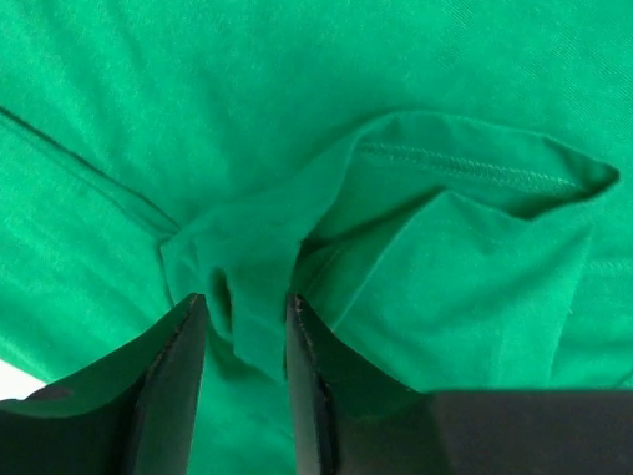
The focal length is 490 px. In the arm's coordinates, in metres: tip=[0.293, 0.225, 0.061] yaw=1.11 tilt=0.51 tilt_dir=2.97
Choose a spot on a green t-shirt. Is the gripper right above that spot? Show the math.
Green t-shirt: pixel (408, 135)
Where the gripper would land: (263, 261)
Offset right in the picture ~ 0.048 m
Offset up in the picture ~ 0.046 m
Picture right, in the arm's axes = (cos(yaw), sin(yaw)) = (cos(1.11), sin(1.11)) = (0.445, 0.896)
Picture up, in the arm's axes = (-sin(yaw), cos(yaw)) = (-0.896, 0.445)
Move = offset right * picture right + offset up * picture up = 0.048 * (0.445, 0.896) + 0.046 * (-0.896, 0.445) = (-0.020, 0.063) m
New position = tip + move = (0.293, 0.225) + (-0.020, 0.063) = (0.273, 0.288) m
Length of the move = sqrt((-0.020)**2 + 0.063**2) = 0.066 m
Lined up (within 0.02 m)? 0.066 >= 0.02, so no
